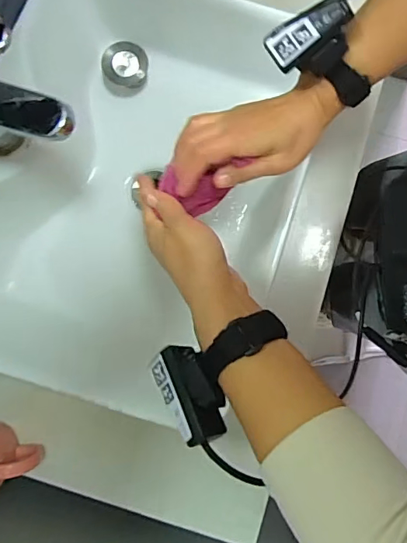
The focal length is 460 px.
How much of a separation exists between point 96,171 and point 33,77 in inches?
5.29

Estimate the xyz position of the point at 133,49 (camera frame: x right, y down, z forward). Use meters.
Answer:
(-0.089, -0.289, 0.583)

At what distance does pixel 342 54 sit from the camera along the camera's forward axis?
0.333 m

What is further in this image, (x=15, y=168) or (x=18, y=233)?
(x=18, y=233)

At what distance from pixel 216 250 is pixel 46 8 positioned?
15.66 inches

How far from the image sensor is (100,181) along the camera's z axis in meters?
0.640

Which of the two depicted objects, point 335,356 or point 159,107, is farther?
point 335,356

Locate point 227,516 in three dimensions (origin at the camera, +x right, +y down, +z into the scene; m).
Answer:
(0.037, 0.304, 0.630)

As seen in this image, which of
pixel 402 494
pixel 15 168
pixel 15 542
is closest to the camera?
pixel 402 494

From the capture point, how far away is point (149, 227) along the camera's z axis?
1.321ft

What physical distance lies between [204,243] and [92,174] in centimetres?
32.9

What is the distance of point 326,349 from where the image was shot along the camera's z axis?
4.193ft

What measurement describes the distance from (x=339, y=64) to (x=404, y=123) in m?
1.107

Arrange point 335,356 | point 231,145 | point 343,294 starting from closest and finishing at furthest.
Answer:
point 231,145
point 343,294
point 335,356

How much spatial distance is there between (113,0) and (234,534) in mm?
667

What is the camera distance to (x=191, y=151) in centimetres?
37.7

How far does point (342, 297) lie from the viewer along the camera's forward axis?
2.640ft

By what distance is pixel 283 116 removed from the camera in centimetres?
37.0

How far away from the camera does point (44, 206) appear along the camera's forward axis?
618mm

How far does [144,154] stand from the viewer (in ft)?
2.126

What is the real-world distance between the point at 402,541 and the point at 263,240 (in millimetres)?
327

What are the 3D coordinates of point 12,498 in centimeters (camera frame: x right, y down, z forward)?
(-22.1, 26.5, 63.5)

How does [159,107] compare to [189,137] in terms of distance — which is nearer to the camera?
[189,137]
